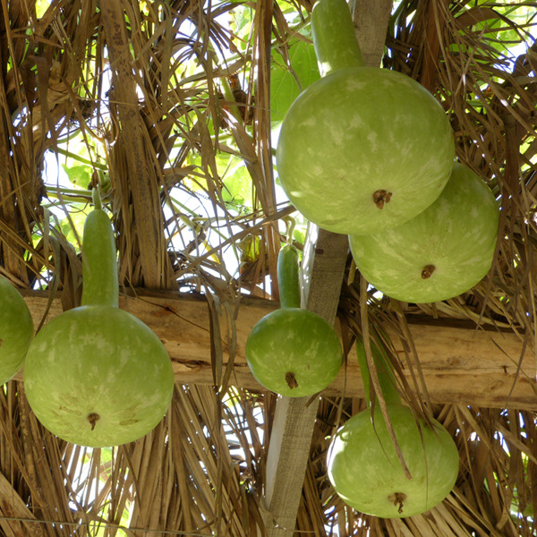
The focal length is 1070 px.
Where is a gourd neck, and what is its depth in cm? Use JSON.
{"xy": [99, 259], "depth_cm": 130.5}
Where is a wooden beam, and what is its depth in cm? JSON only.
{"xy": [302, 410], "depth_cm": 154.5}
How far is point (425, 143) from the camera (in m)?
1.057
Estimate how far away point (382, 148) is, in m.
1.048
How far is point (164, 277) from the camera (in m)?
1.577
